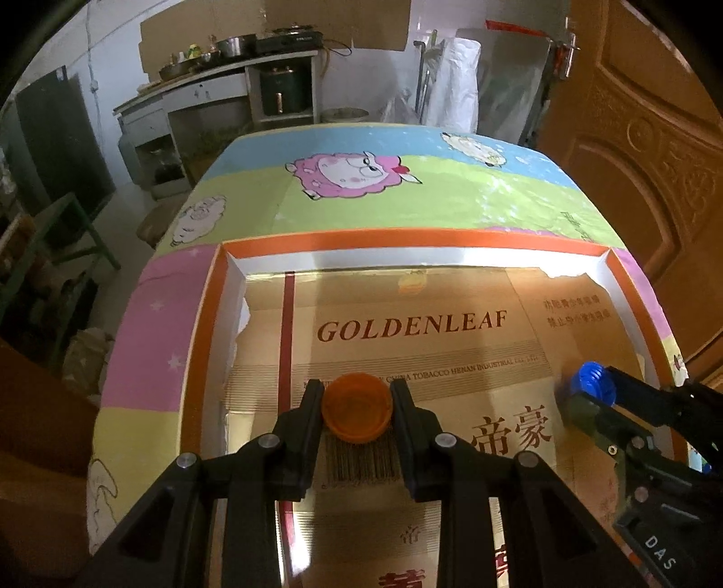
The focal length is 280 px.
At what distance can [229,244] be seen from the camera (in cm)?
14.3

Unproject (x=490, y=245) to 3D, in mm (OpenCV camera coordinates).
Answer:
(85, -45, 161)

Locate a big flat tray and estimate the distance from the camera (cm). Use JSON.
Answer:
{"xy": [407, 240], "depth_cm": 15.5}

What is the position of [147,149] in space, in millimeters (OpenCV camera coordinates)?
(-1302, -1021, 1098)

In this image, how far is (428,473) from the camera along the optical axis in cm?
6.9

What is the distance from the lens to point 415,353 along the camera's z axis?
0.14 m

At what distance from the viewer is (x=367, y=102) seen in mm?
1386

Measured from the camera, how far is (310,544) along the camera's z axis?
0.292 ft

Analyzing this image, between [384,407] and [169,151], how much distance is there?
1.87 meters

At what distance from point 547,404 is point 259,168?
1.095 ft

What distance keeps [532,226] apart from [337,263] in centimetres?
19.2

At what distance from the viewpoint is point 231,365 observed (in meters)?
0.14

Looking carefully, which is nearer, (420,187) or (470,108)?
(420,187)

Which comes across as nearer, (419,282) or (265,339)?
(265,339)

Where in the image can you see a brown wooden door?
[655,158]

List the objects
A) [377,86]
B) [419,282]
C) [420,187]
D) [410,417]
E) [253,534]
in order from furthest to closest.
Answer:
[377,86] > [420,187] > [419,282] > [410,417] > [253,534]

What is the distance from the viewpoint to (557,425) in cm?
11.5

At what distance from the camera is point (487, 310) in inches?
6.18

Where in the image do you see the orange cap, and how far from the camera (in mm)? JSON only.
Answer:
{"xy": [356, 406], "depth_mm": 111}

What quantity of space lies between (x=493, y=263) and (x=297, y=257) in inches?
5.10
